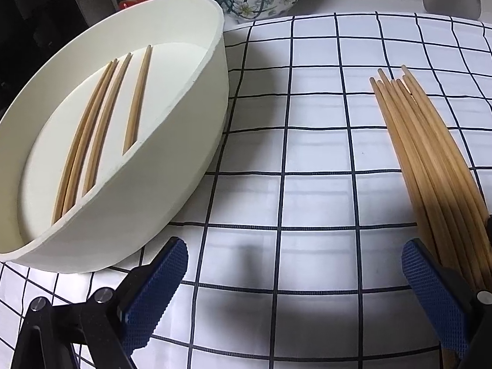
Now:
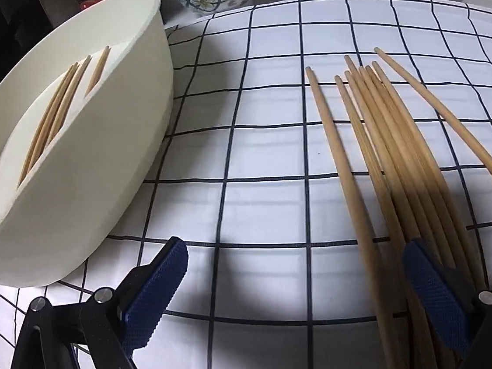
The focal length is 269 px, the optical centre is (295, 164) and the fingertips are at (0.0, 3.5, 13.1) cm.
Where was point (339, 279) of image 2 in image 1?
[384, 255]
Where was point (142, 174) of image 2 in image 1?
[206, 167]
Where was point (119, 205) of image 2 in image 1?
[186, 193]
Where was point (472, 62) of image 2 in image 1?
[485, 77]
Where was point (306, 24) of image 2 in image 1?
[343, 37]
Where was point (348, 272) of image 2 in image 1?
[392, 249]
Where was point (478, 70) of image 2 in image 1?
[491, 85]
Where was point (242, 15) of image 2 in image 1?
[283, 24]
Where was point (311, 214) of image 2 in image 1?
[359, 203]
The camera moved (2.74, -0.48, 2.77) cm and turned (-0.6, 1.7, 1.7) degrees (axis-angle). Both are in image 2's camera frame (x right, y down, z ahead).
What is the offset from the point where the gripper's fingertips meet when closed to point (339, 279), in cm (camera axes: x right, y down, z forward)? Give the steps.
Same point in image 1: (384, 255)
Lens distortion: too large to triangulate
Depth ~ 11.8 cm
Right of the camera ~ 2.1 cm
Down from the camera ~ 5.4 cm
From the fingertips = (right, down, depth) - fingertips = (2.1, 5.4, 11.8) - (0.0, 3.5, 13.1) = (2.1, 1.9, -1.3) cm
Would closing now pinch that exact spot? maybe
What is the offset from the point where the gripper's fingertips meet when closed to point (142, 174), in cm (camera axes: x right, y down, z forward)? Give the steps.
Same point in image 1: (206, 167)
Lens distortion: too large to triangulate
Depth ~ 14.4 cm
Right of the camera ~ -9.2 cm
Down from the camera ~ 0.6 cm
From the fingertips = (right, down, depth) - fingertips = (-9.2, 0.6, 14.4) - (0.0, 3.5, 13.1) = (-9.2, -2.9, 1.3) cm
Would closing now pinch that exact spot? no
